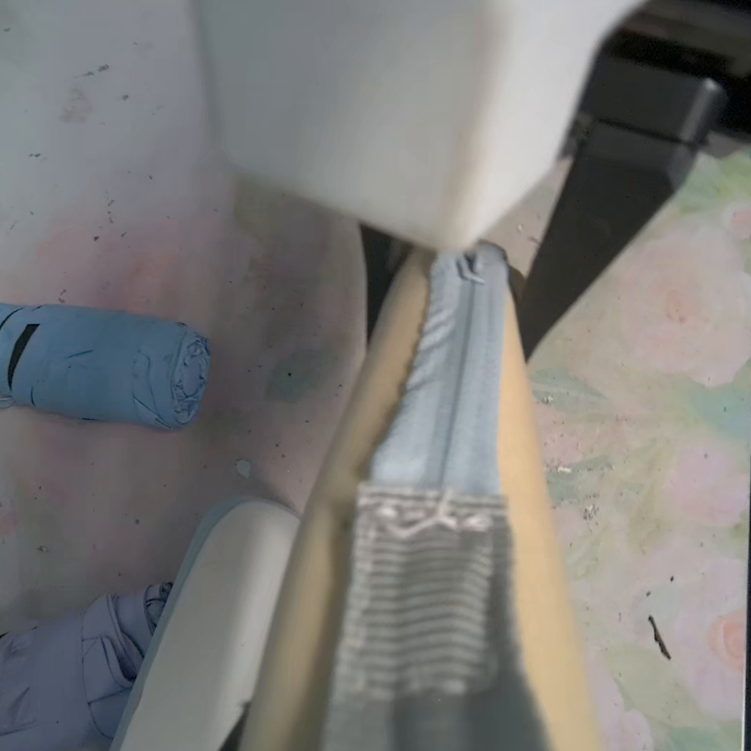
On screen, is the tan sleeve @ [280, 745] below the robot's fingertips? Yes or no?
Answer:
yes
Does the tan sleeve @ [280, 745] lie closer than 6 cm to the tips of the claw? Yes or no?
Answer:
yes
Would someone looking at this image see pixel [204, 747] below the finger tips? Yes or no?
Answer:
yes
